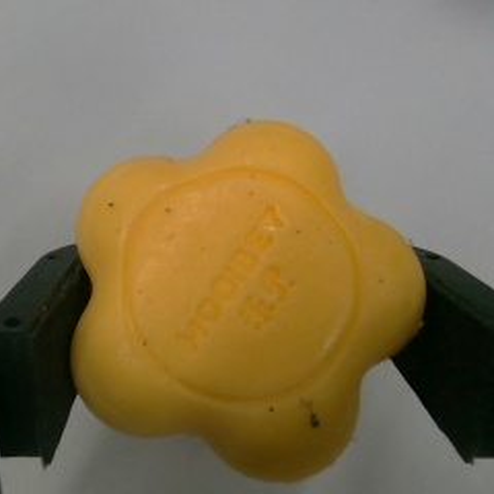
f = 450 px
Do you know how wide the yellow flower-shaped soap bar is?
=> 5.7 cm
